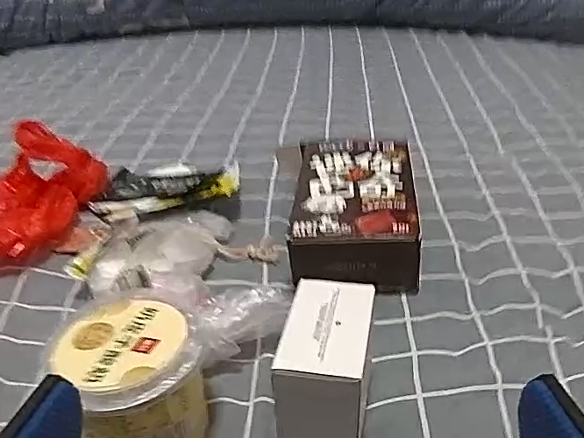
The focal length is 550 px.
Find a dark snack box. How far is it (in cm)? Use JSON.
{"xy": [352, 227], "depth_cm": 37.7}
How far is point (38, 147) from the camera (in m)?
0.440
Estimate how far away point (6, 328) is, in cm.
35.7
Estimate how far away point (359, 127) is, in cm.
65.4
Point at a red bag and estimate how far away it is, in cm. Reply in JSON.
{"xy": [16, 215], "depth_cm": 40.6}
